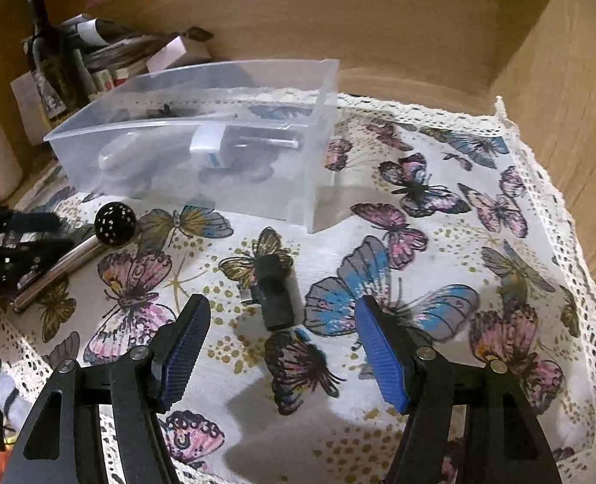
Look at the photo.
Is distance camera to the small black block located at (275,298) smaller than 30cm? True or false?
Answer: True
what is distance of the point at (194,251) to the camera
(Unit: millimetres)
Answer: 161mm
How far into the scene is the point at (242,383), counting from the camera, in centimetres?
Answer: 11.1cm
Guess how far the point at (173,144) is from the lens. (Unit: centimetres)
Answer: 14.3cm
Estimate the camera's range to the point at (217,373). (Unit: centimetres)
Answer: 11.4cm
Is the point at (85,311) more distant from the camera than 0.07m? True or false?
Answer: True
